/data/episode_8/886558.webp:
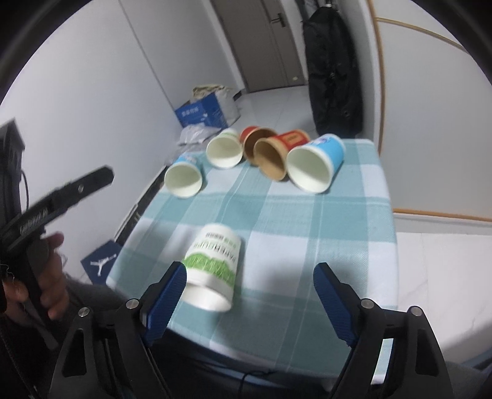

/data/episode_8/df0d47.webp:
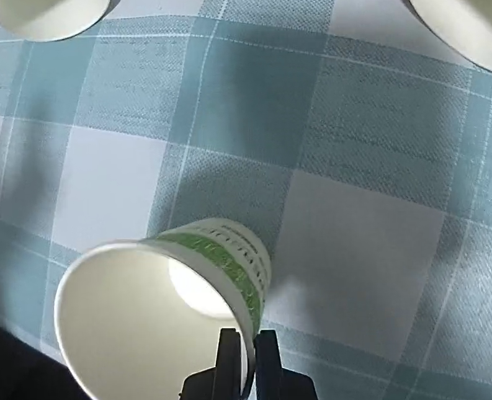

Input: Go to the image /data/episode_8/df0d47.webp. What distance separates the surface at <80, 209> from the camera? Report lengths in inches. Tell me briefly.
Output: About 8.5 inches from the camera.
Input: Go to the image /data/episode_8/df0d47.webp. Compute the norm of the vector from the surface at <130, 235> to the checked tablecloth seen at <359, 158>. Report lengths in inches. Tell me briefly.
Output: Straight line: 5.0 inches.
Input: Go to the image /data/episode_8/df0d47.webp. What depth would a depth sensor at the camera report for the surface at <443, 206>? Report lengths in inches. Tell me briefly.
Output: Maybe 6.2 inches.
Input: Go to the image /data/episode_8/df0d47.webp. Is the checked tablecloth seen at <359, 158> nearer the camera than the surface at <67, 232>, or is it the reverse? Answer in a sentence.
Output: The checked tablecloth seen at <359, 158> sits closer.
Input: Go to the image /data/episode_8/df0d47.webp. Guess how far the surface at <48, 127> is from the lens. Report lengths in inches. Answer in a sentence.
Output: I'd say 8.8 inches.
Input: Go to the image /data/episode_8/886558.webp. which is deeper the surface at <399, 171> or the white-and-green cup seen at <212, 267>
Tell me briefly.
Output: The surface at <399, 171>, by depth.
